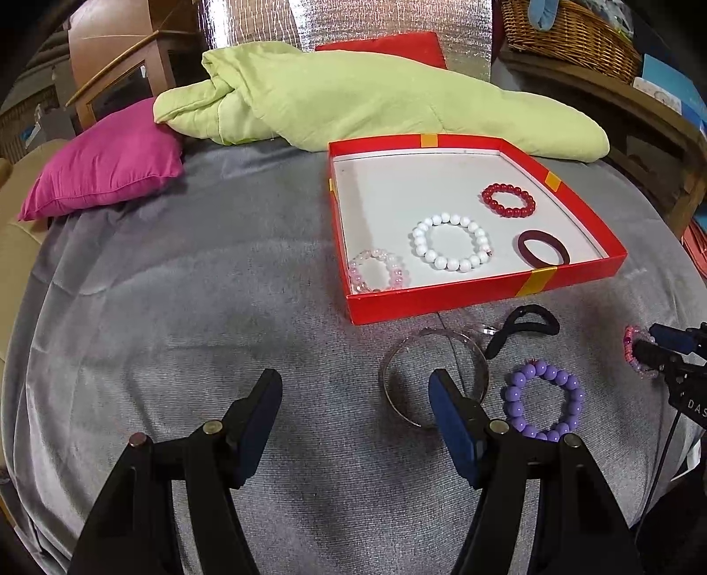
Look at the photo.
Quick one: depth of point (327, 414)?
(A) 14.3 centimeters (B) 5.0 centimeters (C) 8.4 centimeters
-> (A) 14.3 centimeters
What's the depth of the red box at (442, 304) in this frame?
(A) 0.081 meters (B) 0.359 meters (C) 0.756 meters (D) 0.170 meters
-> (D) 0.170 meters
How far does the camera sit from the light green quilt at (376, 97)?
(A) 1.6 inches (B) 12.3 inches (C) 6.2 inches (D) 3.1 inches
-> (B) 12.3 inches
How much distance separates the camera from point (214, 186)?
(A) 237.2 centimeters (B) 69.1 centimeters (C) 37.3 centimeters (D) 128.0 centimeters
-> (C) 37.3 centimeters
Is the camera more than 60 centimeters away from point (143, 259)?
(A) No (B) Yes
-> (A) No
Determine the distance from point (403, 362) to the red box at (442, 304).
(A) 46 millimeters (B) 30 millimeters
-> (A) 46 millimeters
